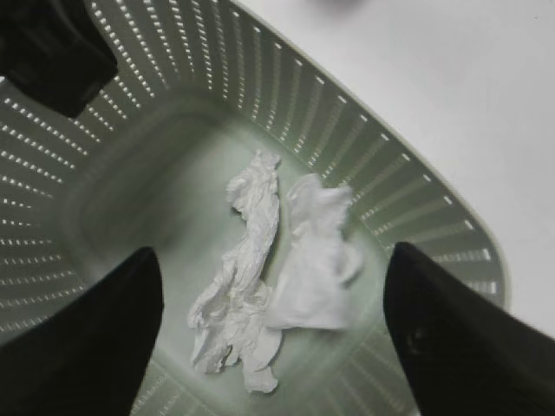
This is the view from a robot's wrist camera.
Q1. How far back from the lens is the basket located at (131, 199)?
1: 26.4 centimetres
2: 39.3 centimetres
A1. 1

Q2. Which one is more in the foreground, the point at (509, 129) or the point at (492, 358)?
1: the point at (509, 129)
2: the point at (492, 358)
A2. 2

Q3. Which object has the greater depth, the point at (509, 354) or the point at (538, 35)?
1: the point at (538, 35)
2: the point at (509, 354)
A3. 1

Q4. depth check: the point at (122, 243) beyond the point at (452, 329)?
1: No
2: Yes
A4. 2

Q5. how far apart the basket located at (131, 199) and the point at (452, 329)
1: 10.5 centimetres
2: 22.1 centimetres
3: 5.0 centimetres
A5. 2

Q6. I need the actual distance from the point at (509, 354) to the point at (492, 358), not the on-screen one. Give it in centimetres.
A6. 0.3 centimetres

